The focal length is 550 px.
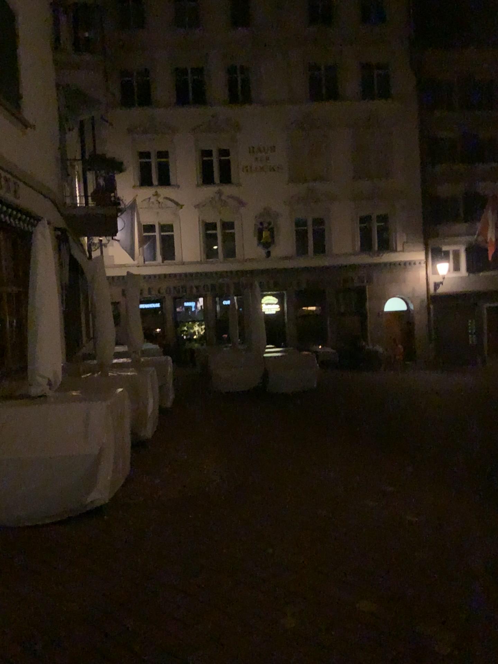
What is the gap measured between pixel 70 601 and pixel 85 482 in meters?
1.25

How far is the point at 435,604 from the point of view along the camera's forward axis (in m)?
3.11

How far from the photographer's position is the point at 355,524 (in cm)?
427

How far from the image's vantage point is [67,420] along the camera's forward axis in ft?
13.9

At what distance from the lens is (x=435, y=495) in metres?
4.92

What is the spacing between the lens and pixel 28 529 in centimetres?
407

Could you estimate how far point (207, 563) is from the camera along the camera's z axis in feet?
11.6

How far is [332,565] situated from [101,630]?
4.90 feet

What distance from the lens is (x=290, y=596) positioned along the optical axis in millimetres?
3127

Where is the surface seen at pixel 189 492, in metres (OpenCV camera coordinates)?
(-0.52, 1.51, 4.94)

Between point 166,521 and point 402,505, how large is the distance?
1979mm

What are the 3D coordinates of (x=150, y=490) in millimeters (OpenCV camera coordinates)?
(-882, 1497, 4988)

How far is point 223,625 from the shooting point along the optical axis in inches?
111

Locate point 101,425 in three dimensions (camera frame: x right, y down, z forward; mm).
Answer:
(-1136, 779, 4266)

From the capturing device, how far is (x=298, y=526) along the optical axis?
4.19 metres
